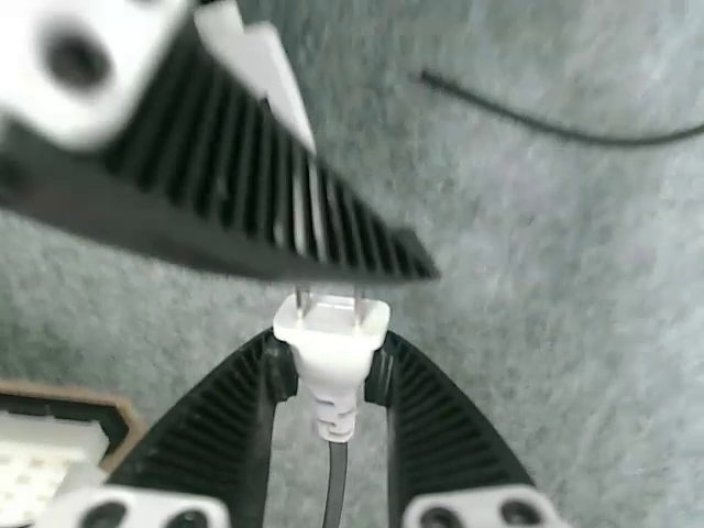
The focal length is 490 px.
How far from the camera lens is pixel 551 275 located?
18.6 cm

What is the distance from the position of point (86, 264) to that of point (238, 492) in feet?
0.39

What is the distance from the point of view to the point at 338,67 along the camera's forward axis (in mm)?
153

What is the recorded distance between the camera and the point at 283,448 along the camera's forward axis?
0.651 ft

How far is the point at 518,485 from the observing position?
0.259ft

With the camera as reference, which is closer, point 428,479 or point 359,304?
point 428,479

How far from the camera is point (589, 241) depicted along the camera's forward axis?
18.3 centimetres

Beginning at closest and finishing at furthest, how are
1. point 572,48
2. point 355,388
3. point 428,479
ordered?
point 428,479
point 355,388
point 572,48

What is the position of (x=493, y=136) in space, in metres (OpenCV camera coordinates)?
(0.044, -0.043, 0.166)

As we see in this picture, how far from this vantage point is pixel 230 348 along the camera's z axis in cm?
18.2

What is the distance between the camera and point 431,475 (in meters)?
0.08

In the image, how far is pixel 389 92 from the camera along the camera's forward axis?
0.517ft

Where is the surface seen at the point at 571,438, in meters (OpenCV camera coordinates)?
(0.090, 0.075, 0.214)

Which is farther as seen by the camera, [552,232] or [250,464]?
[552,232]

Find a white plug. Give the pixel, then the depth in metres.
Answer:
(331, 330), 0.117 metres

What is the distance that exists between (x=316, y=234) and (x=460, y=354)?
140 mm

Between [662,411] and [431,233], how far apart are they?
134 millimetres

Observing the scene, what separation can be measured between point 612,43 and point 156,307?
175 mm
